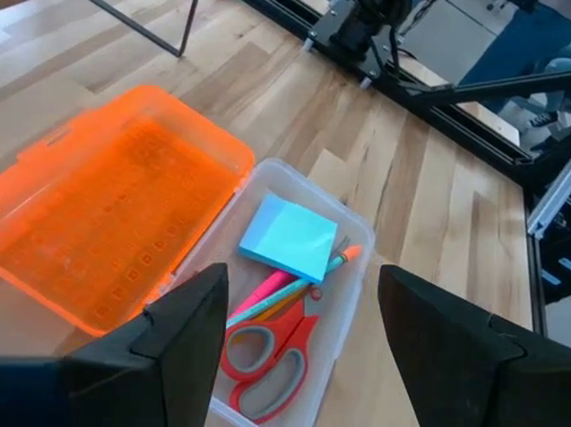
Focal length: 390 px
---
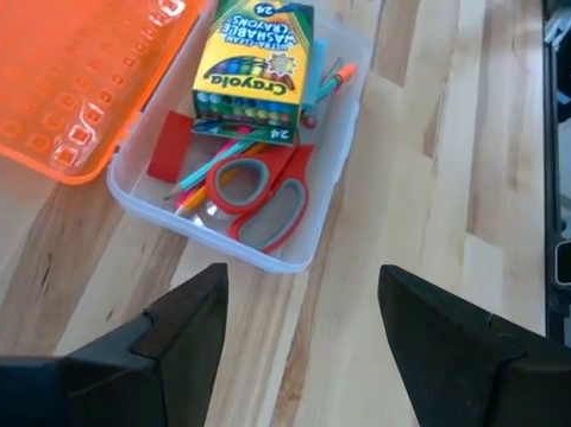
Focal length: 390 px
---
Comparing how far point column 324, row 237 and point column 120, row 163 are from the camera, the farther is point column 324, row 237.
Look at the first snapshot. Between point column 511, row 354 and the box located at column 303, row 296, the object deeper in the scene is the box located at column 303, row 296.
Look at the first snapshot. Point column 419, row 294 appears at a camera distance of 0.086 m.
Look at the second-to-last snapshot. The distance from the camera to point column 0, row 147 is 0.305 m.
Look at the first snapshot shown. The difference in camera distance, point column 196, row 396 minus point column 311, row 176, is -0.363 m.
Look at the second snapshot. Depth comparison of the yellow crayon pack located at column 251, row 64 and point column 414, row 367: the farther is the yellow crayon pack located at column 251, row 64.
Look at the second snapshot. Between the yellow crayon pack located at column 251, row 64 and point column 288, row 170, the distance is 0.077 m.
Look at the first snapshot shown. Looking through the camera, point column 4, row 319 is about 0.241 m away.
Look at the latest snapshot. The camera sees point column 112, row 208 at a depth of 0.241 m.
